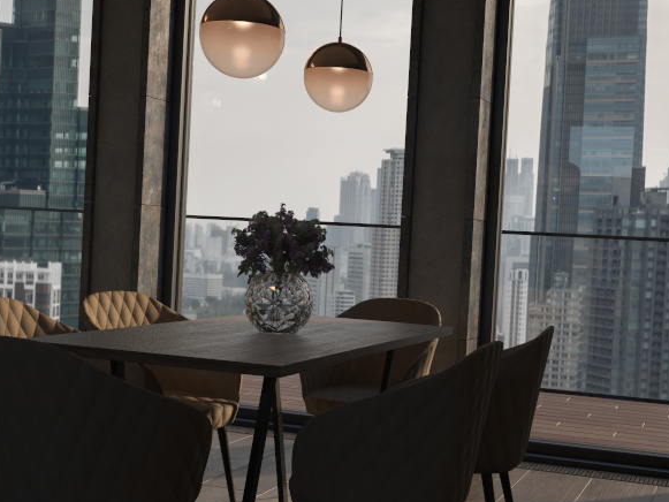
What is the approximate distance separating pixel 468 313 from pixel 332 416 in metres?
2.66

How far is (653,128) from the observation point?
4.96m

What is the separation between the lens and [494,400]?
302cm

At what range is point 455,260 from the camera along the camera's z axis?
5069 mm

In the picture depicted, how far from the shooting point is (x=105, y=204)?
587cm

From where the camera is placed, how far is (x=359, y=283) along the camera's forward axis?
5554 millimetres

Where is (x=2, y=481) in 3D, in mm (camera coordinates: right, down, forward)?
(-715, 500, 2240)

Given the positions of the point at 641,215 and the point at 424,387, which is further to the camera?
the point at 641,215

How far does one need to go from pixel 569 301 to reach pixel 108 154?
2.70 metres

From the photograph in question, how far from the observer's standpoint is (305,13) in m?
5.69

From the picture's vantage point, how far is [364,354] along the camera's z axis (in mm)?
2925

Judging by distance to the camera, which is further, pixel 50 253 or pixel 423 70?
pixel 50 253

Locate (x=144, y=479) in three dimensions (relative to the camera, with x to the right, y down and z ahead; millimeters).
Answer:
(-416, 503, 2258)

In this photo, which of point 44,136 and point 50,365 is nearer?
point 50,365

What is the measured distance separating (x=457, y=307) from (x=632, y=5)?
1.74 metres

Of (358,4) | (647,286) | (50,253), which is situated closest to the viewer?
(647,286)

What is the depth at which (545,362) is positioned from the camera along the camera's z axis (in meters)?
3.16

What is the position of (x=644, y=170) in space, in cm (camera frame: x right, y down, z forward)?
(154, -40, 497)

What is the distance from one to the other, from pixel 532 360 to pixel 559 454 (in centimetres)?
224

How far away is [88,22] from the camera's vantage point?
625 cm

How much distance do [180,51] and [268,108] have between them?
2.13 feet

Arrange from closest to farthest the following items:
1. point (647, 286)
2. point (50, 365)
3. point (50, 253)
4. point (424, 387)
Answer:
point (50, 365) < point (424, 387) < point (647, 286) < point (50, 253)

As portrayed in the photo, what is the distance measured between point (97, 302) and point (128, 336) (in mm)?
891
